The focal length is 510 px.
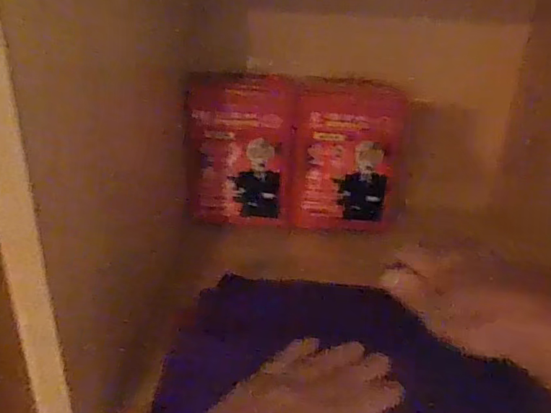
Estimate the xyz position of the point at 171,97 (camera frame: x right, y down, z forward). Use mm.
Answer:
(-121, -126, 594)

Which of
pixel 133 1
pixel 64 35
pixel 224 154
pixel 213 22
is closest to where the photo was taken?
pixel 64 35

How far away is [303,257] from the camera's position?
682 mm

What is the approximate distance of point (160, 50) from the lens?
56.3 centimetres

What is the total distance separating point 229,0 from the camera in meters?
0.59

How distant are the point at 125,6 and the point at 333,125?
284 mm

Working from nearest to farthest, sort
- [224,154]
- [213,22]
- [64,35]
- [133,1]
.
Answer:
[64,35] < [133,1] < [213,22] < [224,154]

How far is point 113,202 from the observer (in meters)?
0.56

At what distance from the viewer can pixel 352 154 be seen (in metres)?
0.67

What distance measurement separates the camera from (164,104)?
58.8 centimetres

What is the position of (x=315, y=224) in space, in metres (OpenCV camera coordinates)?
(0.054, 0.025, 0.685)

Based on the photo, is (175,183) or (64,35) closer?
(64,35)

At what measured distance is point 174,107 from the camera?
600 millimetres

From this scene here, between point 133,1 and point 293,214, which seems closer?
point 133,1

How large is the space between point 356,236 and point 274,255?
0.11 meters

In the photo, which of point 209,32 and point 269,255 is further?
point 269,255

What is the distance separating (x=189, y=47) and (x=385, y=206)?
0.32 m

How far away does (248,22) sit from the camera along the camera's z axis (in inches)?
24.30

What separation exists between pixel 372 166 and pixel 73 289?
1.279ft

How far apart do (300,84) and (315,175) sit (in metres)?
0.12

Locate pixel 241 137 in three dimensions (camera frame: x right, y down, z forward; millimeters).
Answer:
(-43, -88, 649)

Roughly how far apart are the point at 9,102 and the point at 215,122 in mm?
407

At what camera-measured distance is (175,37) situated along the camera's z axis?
1.867ft
